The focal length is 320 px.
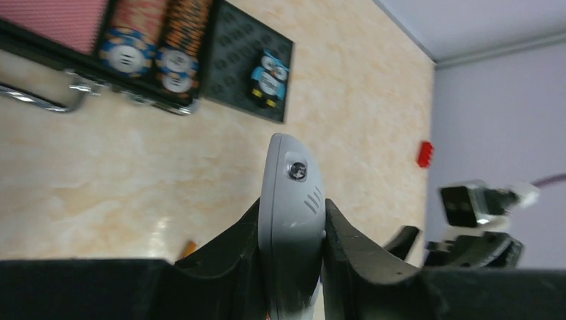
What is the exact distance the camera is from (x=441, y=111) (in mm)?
896

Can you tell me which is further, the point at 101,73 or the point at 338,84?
the point at 338,84

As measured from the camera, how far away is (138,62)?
311mm

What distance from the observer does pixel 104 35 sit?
0.972ft

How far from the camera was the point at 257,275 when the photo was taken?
9.0 centimetres

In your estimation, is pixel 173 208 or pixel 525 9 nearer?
pixel 173 208

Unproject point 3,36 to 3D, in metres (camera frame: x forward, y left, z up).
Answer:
(0.239, 0.205, 0.090)

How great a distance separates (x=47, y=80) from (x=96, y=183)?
100 millimetres

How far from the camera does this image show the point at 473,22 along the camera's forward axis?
2.424 feet

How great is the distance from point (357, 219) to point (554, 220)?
0.463m

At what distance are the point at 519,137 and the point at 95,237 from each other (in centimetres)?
88.7

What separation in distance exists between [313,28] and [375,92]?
0.690 feet

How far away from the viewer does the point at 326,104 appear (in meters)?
0.546

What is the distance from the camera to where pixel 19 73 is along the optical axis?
272 mm

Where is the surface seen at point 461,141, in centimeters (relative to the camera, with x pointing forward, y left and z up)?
(84.3, -48.9, 5.2)

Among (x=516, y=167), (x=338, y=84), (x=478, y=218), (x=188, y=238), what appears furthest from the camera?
(x=516, y=167)

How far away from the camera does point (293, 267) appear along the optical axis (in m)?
0.099

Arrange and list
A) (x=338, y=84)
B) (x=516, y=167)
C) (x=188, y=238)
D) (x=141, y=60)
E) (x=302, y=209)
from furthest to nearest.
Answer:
(x=516, y=167)
(x=338, y=84)
(x=188, y=238)
(x=141, y=60)
(x=302, y=209)

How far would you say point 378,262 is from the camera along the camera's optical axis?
0.078 meters

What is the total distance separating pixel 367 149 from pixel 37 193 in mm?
527

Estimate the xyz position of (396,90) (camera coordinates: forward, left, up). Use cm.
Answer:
(72.0, -26.2, 16.2)

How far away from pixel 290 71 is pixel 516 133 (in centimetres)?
63.4

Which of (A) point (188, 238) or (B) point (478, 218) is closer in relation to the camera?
(B) point (478, 218)
